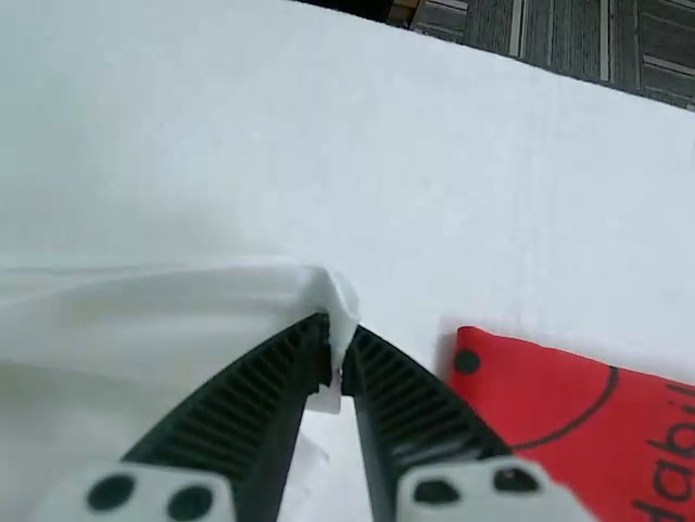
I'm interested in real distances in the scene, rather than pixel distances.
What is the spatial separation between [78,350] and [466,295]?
0.450 feet

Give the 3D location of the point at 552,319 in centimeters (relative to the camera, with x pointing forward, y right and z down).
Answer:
(19.9, 7.9, 2.3)

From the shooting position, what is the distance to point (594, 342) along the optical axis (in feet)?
0.652

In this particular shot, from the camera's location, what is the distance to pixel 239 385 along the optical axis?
0.095 meters

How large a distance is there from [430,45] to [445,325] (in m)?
0.130

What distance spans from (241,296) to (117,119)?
9.8cm

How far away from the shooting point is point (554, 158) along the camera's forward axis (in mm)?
220

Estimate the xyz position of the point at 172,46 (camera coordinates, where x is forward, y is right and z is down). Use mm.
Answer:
(208, -79, -91)

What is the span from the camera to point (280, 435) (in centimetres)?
9.1

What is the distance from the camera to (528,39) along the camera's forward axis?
3.755 ft

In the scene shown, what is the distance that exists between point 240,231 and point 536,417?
12.8 centimetres

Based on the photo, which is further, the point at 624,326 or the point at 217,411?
the point at 624,326

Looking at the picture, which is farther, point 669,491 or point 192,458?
point 669,491

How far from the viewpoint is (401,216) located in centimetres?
20.2

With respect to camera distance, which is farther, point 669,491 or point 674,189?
point 674,189

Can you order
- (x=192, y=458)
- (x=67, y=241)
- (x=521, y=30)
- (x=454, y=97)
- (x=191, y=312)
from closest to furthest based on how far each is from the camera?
(x=192, y=458), (x=191, y=312), (x=67, y=241), (x=454, y=97), (x=521, y=30)

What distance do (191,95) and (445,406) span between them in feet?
0.561

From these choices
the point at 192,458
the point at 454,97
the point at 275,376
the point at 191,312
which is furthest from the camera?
the point at 454,97

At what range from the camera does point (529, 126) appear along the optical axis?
0.731ft

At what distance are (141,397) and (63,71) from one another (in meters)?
0.139

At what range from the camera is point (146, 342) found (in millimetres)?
151

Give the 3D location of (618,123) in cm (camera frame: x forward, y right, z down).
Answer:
(23.1, 12.2, -6.5)

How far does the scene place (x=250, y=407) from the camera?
8.9cm
